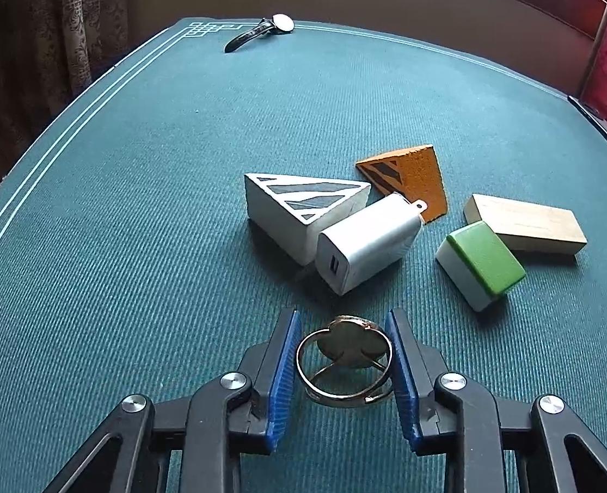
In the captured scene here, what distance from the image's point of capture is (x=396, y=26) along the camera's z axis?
532mm

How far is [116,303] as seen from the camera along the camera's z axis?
138mm

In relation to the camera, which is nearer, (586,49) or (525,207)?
(525,207)

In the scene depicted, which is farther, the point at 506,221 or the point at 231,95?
the point at 231,95

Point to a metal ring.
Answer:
[344, 364]

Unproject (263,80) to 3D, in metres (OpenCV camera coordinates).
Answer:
(-0.039, -0.147, 0.274)

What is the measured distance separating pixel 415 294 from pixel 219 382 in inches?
4.13

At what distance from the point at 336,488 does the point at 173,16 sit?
0.786m

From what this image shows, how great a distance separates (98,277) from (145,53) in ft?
1.027

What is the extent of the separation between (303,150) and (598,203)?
27.0cm

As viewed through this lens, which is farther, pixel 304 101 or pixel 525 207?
pixel 304 101

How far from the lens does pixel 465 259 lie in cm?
14.3

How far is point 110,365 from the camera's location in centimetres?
12.0

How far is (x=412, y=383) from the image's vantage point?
7.9 cm

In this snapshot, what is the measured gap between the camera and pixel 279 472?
0.338 ft

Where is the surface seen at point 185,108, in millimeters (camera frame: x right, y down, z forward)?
(-96, -107, 239)

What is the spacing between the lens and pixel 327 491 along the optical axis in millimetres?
99

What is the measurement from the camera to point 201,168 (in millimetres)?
196

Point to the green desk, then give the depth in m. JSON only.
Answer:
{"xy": [122, 198], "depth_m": 0.177}
